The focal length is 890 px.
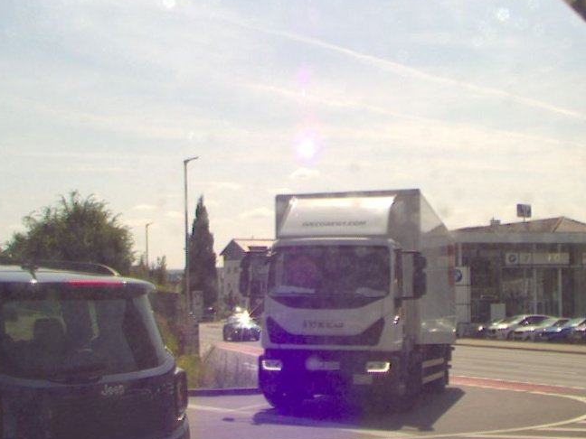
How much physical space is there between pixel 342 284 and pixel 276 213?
178 centimetres

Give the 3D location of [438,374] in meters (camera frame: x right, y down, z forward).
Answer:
(3.08, 3.19, 18.80)

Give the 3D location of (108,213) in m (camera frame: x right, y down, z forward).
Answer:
(-8.78, -0.22, 42.10)

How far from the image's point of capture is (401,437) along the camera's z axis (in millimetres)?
10921

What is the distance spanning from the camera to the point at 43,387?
3.33 meters

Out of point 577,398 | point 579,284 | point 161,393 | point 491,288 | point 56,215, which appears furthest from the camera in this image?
point 491,288

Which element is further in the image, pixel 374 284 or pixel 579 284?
pixel 579 284

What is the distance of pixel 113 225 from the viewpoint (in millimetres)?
40034

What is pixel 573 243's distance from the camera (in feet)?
205

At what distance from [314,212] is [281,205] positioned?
46.3 inches

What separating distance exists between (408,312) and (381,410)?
1629 mm

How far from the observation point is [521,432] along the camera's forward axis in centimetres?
1198

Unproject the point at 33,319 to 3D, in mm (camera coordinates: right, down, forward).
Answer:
(-1041, 385, 3517)

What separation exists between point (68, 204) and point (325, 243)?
28.3 meters

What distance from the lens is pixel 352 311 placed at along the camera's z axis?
43.5 ft

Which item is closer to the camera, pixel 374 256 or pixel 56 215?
pixel 374 256

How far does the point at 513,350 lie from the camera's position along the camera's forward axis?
41.5 meters

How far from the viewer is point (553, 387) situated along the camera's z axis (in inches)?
825

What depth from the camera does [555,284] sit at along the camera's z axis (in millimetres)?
70144

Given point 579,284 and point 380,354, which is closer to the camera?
point 380,354

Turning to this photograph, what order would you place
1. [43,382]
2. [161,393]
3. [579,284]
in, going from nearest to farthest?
[43,382] → [161,393] → [579,284]

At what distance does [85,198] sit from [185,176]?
18.5ft

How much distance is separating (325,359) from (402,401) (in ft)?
5.16
